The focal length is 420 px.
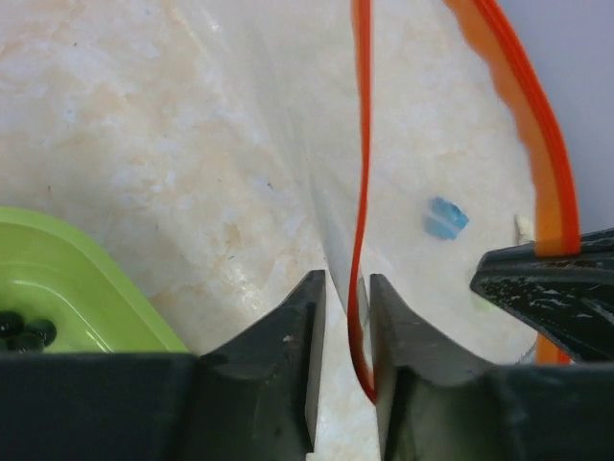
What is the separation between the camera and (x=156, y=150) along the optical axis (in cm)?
34.0

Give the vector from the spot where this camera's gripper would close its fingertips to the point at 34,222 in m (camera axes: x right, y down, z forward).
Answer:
(-0.154, -0.024, 0.077)

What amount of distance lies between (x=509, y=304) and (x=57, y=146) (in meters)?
0.315

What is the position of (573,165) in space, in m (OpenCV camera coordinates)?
(0.379, -0.092, 0.555)

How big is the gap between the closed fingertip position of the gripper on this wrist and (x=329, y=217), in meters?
0.249

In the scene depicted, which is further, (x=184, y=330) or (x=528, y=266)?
(x=184, y=330)

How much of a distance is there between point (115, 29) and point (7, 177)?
0.143 m

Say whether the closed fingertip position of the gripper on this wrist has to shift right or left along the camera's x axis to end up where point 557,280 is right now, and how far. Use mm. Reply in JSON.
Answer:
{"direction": "right", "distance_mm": 62}

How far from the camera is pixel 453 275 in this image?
449 millimetres

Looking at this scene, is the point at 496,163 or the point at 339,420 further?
the point at 496,163

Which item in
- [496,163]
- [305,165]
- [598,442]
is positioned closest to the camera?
[598,442]

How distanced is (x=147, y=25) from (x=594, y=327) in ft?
1.249

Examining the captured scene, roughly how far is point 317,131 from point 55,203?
0.744ft

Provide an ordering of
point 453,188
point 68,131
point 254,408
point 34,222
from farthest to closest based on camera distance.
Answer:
point 453,188 > point 68,131 > point 34,222 > point 254,408

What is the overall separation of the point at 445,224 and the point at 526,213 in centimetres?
14.9

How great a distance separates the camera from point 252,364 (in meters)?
0.072

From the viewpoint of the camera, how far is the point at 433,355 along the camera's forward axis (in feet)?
0.246

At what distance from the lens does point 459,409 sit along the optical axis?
1.69 inches

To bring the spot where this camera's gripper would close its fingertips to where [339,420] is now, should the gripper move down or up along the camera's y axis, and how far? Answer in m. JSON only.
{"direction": "down", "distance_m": 0.147}

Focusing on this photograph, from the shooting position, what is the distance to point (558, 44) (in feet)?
1.666

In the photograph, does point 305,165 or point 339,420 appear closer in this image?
point 339,420

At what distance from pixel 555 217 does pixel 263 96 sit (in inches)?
12.58

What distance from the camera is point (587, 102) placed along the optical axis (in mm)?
510

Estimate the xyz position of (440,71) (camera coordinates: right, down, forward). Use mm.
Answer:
(167, -198, 503)

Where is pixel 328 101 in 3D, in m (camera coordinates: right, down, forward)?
(0.023, -0.131, 0.421)

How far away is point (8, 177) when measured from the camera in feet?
0.970

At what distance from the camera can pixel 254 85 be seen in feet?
1.274
